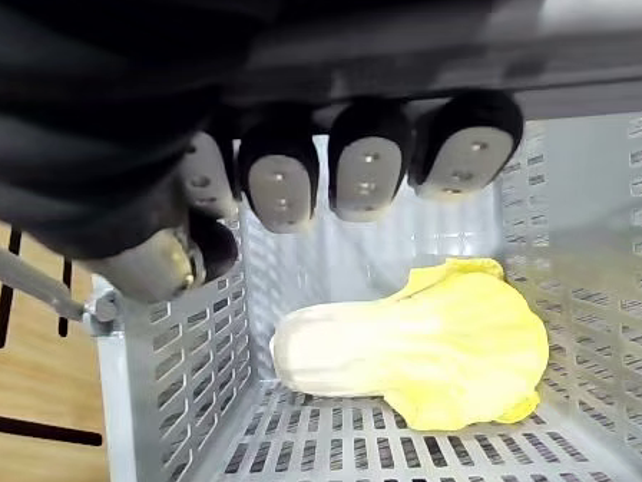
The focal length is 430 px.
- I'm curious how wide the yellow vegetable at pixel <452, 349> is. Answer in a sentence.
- It measures about 9.7 cm.
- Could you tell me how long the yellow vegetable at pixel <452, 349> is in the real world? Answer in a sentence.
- It's 19.4 cm long.
